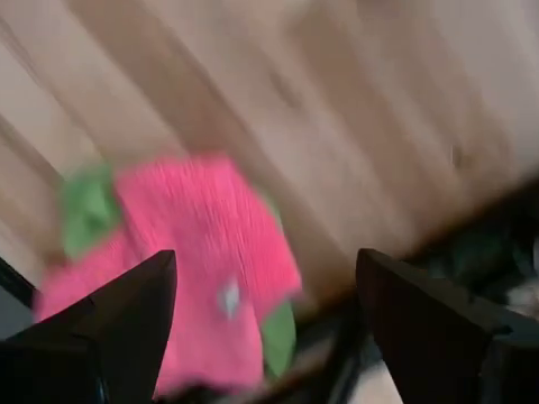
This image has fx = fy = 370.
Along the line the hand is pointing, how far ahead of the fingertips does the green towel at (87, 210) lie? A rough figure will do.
about 15 cm
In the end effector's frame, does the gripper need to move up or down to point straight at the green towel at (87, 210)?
down
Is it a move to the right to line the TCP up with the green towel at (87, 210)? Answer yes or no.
no
